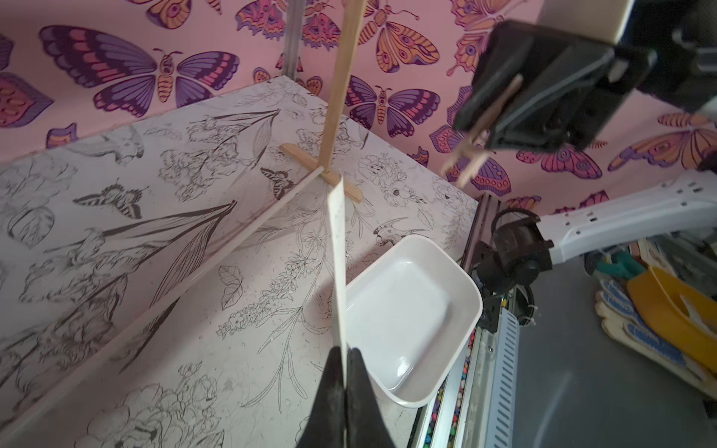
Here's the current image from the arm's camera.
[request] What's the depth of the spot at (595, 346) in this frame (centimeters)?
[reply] That's 50 centimeters.
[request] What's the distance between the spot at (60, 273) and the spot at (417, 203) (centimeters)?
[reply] Approximately 62 centimeters.
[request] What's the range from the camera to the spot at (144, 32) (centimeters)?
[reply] 47 centimeters.
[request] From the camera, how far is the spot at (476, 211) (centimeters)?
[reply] I'd say 66 centimeters.
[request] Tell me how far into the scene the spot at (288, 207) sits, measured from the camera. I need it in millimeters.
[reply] 498 millimeters, roughly.
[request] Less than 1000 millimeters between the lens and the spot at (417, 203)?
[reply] Yes.
